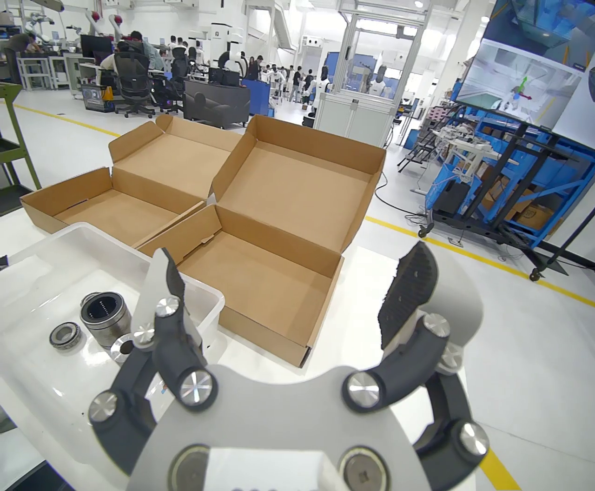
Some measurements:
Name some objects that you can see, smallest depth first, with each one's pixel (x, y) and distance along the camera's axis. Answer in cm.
silver metal washer: [362, 388], 5.6 cm
silver metal washer: [474, 439], 5.6 cm
silver metal washer: [196, 388], 5.6 cm
silver metal washer: [103, 406], 6.1 cm
silver metal washer: [435, 323], 7.4 cm
silver metal washer: [144, 335], 7.9 cm
silver metal washer: [167, 306], 8.5 cm
metal cylindrical bearing: [123, 346], 26.5 cm
metal cylindrical bearing: [106, 315], 29.5 cm
open brown cardboard box: [291, 198], 49.1 cm
open brown cardboard box: [131, 209], 54.4 cm
open brown cardboard box: [185, 156], 62.1 cm
black office chair: [135, 85], 296.6 cm
black computer monitor: [90, 44], 302.7 cm
black office chair: [167, 94], 340.3 cm

